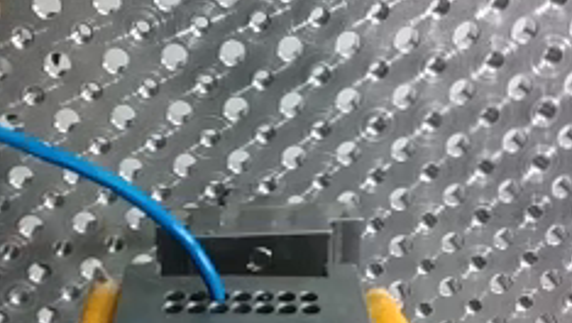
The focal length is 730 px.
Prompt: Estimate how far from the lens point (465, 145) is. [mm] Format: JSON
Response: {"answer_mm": 276}

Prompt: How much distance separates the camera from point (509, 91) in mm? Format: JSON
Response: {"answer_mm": 270}

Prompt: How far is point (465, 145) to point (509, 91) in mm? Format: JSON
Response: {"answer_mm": 24}

